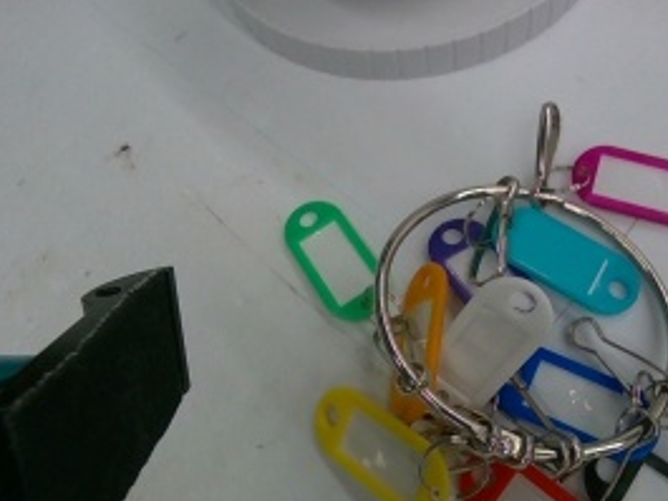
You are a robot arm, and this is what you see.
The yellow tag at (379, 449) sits 15.0 cm from the camera.
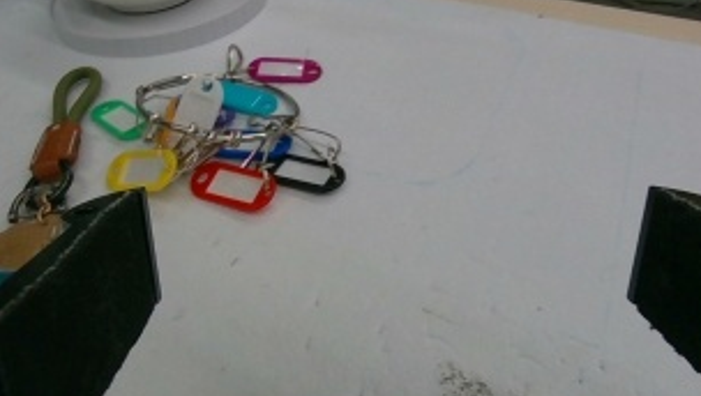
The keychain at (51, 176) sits 25.1 cm from the camera.
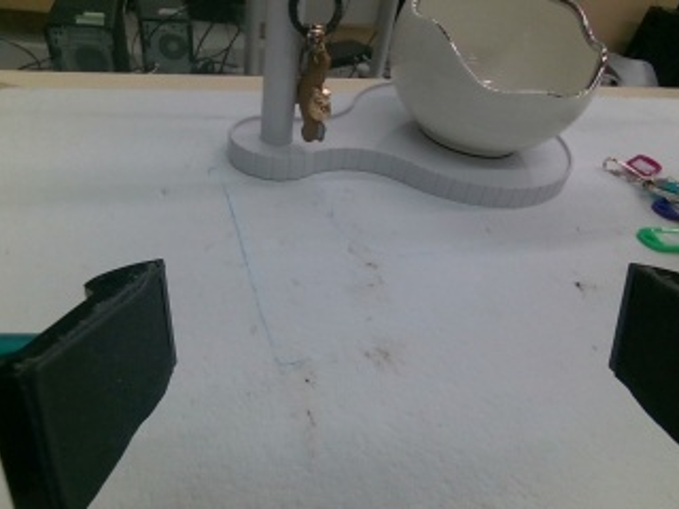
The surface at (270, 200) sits 26.3 cm from the camera.
